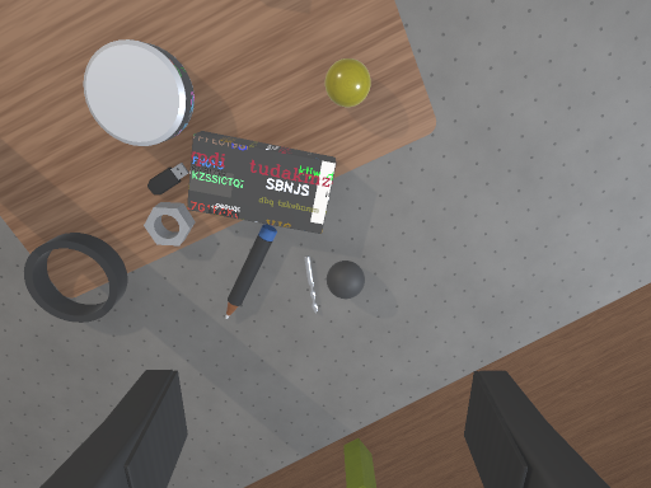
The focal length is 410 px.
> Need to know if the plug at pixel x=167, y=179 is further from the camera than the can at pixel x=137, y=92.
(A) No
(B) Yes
(B) Yes
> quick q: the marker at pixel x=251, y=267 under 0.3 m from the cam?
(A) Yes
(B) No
(B) No
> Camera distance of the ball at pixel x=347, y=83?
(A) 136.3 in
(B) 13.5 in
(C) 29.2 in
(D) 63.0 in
(B) 13.5 in
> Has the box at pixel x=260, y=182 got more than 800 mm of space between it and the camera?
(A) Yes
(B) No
(B) No
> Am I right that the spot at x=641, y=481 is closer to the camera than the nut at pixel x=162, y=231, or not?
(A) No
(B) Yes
(A) No
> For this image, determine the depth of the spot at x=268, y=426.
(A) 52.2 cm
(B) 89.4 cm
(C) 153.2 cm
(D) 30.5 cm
(A) 52.2 cm
